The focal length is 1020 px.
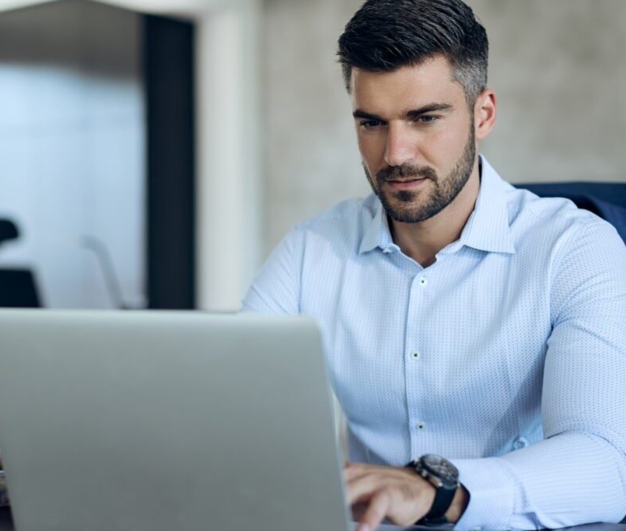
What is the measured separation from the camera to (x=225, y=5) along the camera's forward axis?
633 centimetres

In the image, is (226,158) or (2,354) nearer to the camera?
(2,354)

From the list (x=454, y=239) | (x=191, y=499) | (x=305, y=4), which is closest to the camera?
(x=191, y=499)

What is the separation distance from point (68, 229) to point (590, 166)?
317 centimetres

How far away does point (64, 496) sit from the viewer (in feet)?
2.97

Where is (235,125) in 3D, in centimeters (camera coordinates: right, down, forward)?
(-49, -89, 642)

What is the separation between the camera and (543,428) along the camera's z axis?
1.26 meters

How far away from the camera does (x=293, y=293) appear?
1685 millimetres

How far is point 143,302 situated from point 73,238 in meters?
0.60

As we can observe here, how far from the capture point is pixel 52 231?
21.1ft

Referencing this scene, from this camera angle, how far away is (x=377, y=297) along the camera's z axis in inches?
62.6

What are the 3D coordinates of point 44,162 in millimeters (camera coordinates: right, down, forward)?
(-1707, -657, 6467)

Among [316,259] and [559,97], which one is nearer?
[316,259]

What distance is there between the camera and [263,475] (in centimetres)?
80

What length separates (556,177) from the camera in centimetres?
535

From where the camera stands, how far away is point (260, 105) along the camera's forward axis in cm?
656

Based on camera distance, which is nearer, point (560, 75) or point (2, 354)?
point (2, 354)

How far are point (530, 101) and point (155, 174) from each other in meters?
2.37

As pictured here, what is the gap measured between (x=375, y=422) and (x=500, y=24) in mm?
4328

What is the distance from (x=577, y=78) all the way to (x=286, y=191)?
2.01 m

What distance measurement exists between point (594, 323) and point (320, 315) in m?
0.49

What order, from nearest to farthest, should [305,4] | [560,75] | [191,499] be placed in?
[191,499] → [560,75] → [305,4]

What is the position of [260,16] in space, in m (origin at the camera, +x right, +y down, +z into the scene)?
(-0.33, -1.60, 6.55)
